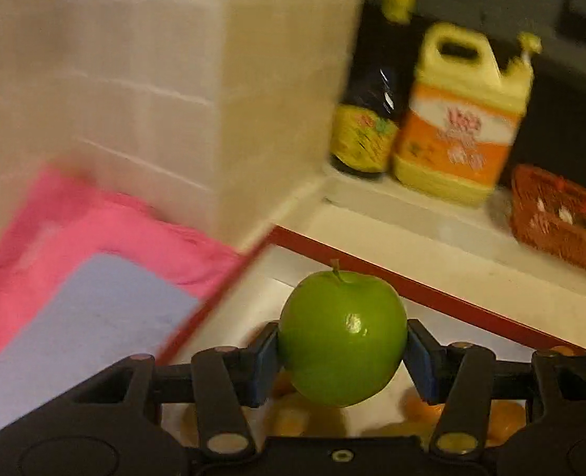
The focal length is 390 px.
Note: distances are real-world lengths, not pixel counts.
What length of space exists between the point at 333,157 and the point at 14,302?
44.8cm

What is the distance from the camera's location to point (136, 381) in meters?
0.08

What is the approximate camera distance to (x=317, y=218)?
53.5 centimetres

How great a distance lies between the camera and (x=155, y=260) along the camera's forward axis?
343 millimetres

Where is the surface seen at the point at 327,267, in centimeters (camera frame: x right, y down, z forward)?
(2.9, 2.4, 32.7)

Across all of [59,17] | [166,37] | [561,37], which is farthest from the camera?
[561,37]

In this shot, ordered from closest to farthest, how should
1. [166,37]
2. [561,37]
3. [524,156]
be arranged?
[166,37]
[561,37]
[524,156]

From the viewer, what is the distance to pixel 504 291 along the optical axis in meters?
0.44

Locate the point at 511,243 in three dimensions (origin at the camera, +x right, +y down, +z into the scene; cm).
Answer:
(29.1, 0.8, 46.7)

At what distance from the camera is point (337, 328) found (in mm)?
119

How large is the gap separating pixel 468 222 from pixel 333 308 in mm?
427

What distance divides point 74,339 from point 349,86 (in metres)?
0.43

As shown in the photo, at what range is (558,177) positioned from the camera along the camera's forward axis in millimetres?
477

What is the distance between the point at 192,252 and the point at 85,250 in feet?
0.39

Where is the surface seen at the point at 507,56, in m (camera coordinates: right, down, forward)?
(0.266, -0.234, 0.405)

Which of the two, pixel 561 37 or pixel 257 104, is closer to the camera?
pixel 257 104

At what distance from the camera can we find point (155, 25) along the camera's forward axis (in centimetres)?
25.9

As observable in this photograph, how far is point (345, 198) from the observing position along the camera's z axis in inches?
21.64

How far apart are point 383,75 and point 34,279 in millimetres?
465

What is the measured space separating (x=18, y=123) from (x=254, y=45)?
0.786 ft

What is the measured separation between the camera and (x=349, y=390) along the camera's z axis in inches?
4.79

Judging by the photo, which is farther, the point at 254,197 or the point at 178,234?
the point at 254,197
